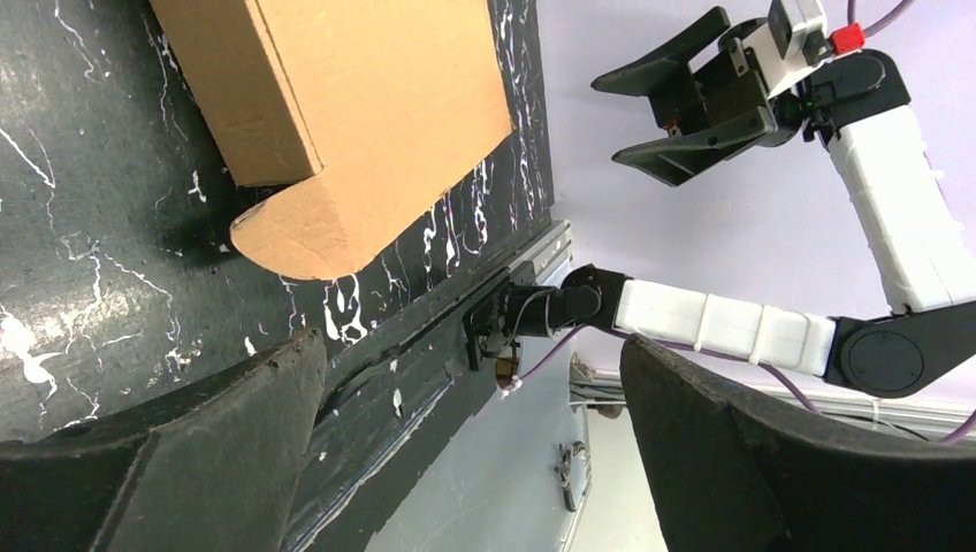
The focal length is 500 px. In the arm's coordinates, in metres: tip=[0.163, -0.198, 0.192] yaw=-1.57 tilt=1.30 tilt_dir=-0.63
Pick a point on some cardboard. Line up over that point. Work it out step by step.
Cardboard: at (350, 89)
Spot straight below the gripper: (122, 321)
Offset right in the picture ≈ 0.077 m
Offset up in the picture ≈ 0.124 m
Picture right, in the arm's axes = (cos(yaw), sin(yaw)) = (cos(-1.57), sin(-1.57)) = (0.001, -1.000)
Picture up, in the arm's axes = (-sin(yaw), cos(yaw)) = (1.000, 0.001)
Move = offset right * picture right + offset up * picture up = 0.077 * (0.001, -1.000) + 0.124 * (1.000, 0.001) = (0.124, -0.077) m
Goal = tip + move = (0.163, -0.198) + (0.124, -0.077) = (0.287, -0.275) m
Distance to move = sqrt(0.124^2 + (-0.077)^2) = 0.146 m
Lined up before the move (within 0.02 m)? 0.146 >= 0.02, so no
